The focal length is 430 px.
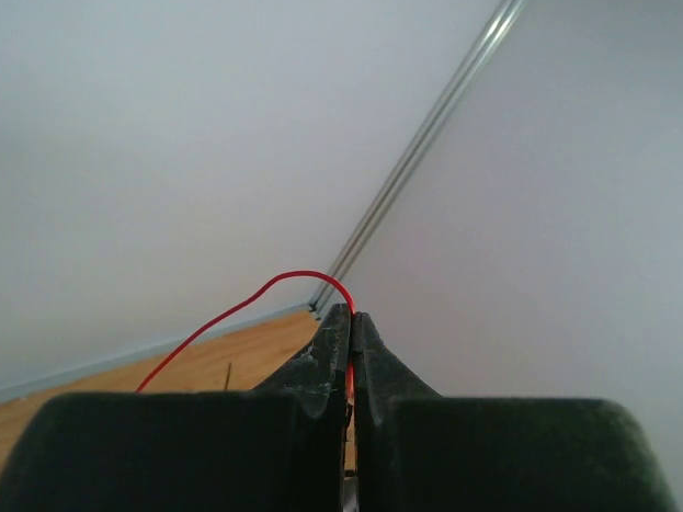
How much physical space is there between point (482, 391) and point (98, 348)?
76.2 cm

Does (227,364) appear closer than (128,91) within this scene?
No

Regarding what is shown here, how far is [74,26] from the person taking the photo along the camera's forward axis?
389 mm

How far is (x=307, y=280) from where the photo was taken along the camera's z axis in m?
1.08

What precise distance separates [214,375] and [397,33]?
68.4cm

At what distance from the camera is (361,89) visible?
2.328 feet

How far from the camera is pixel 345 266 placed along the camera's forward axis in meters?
1.11

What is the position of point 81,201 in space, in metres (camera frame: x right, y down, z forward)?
(-0.307, -0.065, 0.509)

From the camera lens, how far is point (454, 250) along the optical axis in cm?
93.9

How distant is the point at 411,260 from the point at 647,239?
46.4 cm

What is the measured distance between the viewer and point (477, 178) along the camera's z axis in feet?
2.92

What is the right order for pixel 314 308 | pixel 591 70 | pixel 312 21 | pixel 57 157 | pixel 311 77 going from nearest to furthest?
pixel 57 157
pixel 312 21
pixel 311 77
pixel 591 70
pixel 314 308

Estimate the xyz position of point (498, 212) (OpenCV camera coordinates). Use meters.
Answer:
(0.322, -0.090, 0.871)

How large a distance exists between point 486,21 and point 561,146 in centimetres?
28.2

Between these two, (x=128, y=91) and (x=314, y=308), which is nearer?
(x=128, y=91)

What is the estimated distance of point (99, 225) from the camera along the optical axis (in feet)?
1.80

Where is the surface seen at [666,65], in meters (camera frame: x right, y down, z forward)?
(0.529, -0.311, 0.682)

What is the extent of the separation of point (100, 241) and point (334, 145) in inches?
16.05

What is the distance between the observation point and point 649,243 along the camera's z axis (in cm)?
71.8

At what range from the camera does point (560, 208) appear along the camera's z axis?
2.620 feet

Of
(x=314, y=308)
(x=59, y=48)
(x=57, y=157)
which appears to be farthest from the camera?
(x=314, y=308)

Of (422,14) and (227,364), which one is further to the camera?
(227,364)

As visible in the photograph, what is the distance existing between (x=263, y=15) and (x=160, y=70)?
0.451 ft
